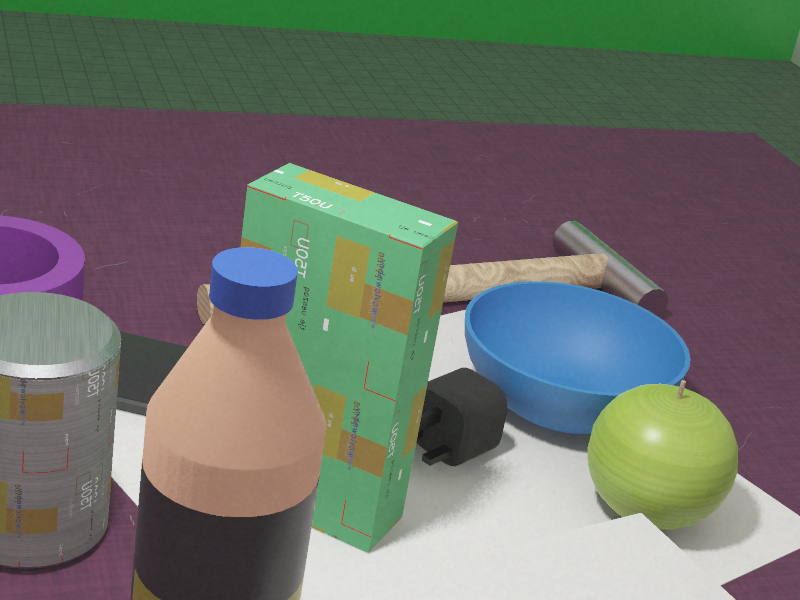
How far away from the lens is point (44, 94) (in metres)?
3.182

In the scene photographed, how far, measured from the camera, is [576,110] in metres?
3.672

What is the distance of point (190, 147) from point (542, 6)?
313.4cm

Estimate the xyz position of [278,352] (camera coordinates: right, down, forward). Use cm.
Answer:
(-4.3, 1.9, 49.3)

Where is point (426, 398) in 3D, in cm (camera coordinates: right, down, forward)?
(1.5, 5.4, 76.7)

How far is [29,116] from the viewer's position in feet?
3.704

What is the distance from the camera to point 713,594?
65.8 centimetres

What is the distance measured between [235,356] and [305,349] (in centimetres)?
17.7

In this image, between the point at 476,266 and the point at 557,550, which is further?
the point at 476,266

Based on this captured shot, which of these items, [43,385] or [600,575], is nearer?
[43,385]

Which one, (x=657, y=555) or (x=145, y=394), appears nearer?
(x=657, y=555)

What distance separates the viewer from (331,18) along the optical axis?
12.936ft

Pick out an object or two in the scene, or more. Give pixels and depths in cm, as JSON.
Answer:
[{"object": "box", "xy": [358, 331], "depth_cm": 64.6}, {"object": "charger", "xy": [461, 417], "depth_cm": 75.1}]

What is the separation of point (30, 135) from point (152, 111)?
4.80 inches

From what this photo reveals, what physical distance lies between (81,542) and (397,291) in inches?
7.40

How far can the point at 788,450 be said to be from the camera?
0.845m

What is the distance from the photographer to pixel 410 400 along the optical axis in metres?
0.669

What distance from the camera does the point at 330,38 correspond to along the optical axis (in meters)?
3.900
